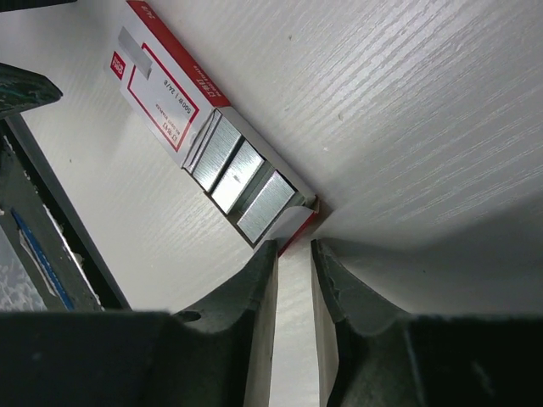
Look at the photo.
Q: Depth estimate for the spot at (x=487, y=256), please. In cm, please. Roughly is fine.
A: 11
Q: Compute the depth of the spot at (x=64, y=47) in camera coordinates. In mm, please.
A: 227
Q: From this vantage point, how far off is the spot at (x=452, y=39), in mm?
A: 99
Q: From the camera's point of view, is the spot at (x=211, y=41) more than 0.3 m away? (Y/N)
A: N
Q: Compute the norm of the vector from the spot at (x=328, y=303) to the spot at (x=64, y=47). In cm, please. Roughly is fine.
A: 23
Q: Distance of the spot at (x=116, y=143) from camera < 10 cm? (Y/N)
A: N
